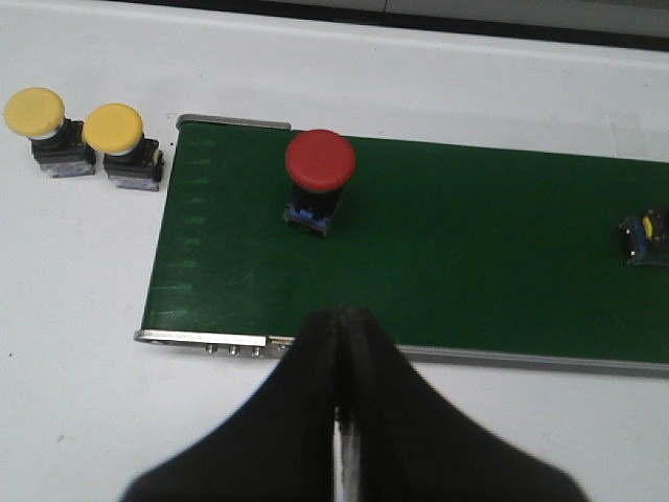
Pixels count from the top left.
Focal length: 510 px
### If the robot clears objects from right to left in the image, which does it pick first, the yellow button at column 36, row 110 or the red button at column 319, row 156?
the red button

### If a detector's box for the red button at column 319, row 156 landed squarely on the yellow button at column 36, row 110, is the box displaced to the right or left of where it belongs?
left

